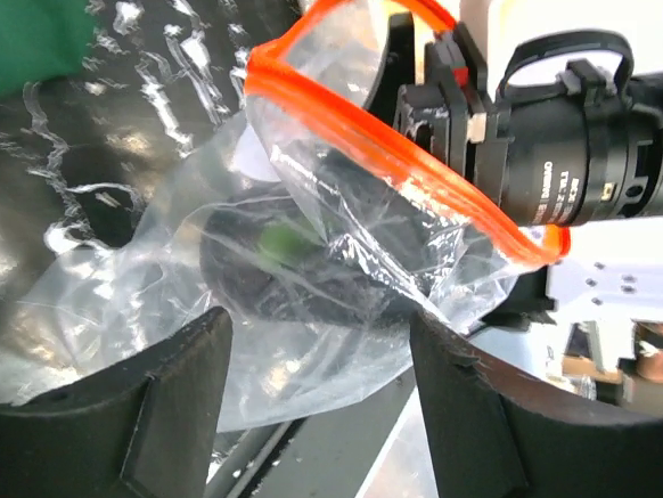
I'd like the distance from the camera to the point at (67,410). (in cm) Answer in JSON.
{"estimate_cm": 6.1}
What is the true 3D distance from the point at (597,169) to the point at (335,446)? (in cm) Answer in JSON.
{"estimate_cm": 34.8}
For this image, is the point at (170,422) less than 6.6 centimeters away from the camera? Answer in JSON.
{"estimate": false}
